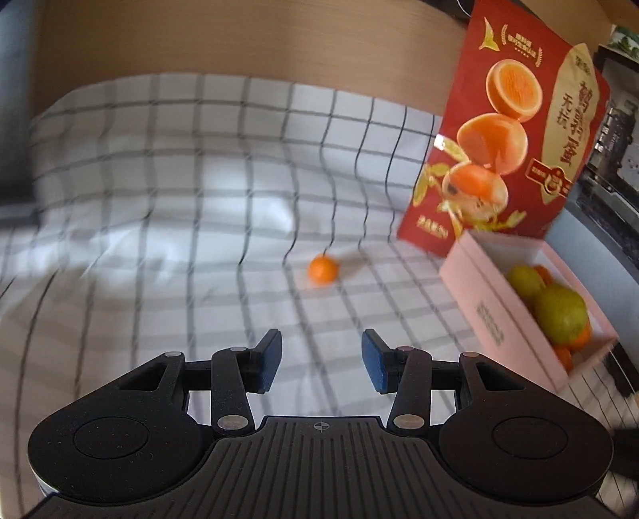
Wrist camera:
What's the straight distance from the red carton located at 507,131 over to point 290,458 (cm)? Estimated: 35.1 cm.
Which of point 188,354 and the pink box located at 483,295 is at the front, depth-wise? It's point 188,354.
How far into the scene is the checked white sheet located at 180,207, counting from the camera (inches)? That's 9.8 in.
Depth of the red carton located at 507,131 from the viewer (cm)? 26.0 cm from the camera.
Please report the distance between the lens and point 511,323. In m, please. About 0.235 m.
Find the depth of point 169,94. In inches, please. Close to 9.2 in.
